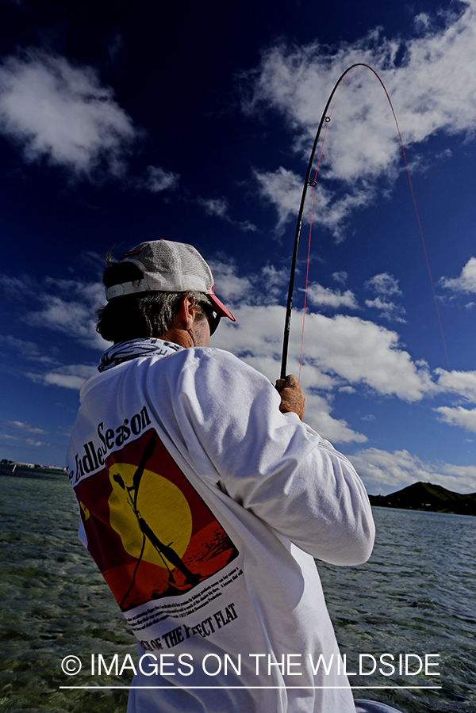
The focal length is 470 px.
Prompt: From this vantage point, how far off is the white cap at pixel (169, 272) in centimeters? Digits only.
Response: 88.3

